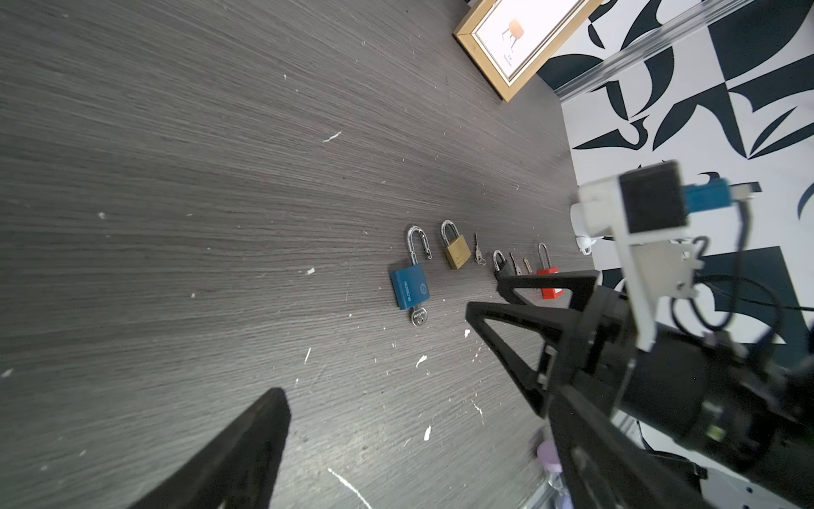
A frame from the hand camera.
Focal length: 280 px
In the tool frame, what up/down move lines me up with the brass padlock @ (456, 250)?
down by 68 mm
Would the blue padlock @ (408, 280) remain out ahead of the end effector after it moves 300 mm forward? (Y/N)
N
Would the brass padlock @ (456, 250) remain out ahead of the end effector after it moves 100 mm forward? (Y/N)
Y
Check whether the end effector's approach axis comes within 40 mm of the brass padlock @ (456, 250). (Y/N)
N
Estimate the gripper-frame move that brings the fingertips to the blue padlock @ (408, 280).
left by 5 mm, down by 61 mm, forward by 164 mm
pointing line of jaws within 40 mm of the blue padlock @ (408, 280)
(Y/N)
N
